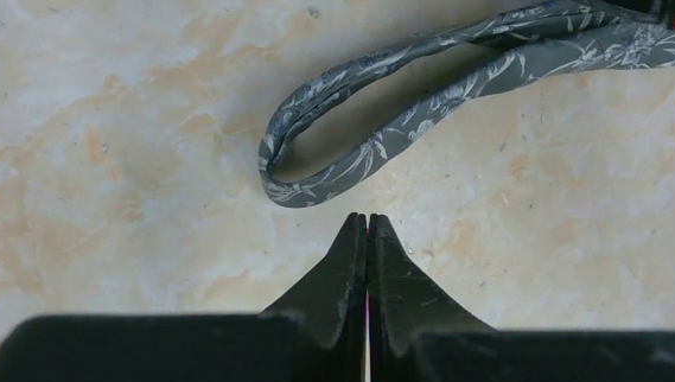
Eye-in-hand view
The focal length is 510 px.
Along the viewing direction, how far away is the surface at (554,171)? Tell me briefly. The distance from the camera to the surface at (554,171) is 26.7 centimeters.
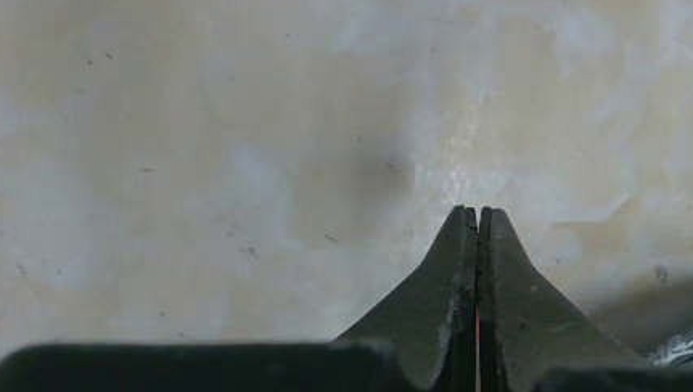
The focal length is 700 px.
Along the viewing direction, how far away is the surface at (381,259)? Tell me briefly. The distance from the camera to the surface at (381,259) is 17.5 centimeters.
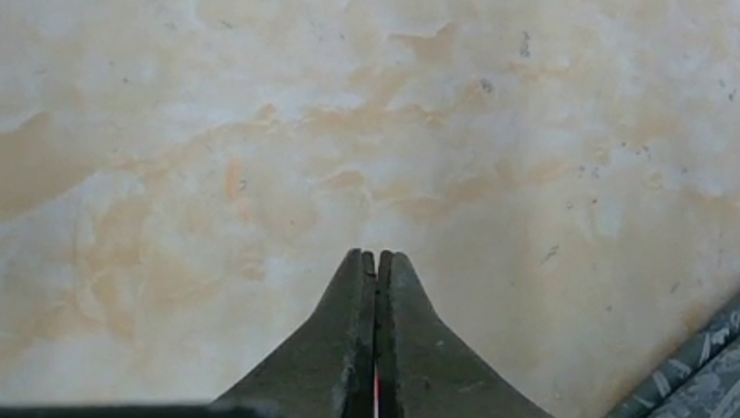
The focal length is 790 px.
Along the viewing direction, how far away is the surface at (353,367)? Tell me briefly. The distance from the camera to the surface at (353,367) is 9.6 centimeters.
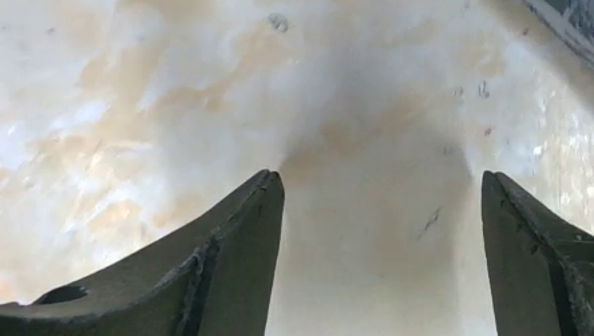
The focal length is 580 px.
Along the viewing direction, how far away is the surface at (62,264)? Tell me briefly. The distance from the camera to the surface at (62,264) is 17.2 centimeters.
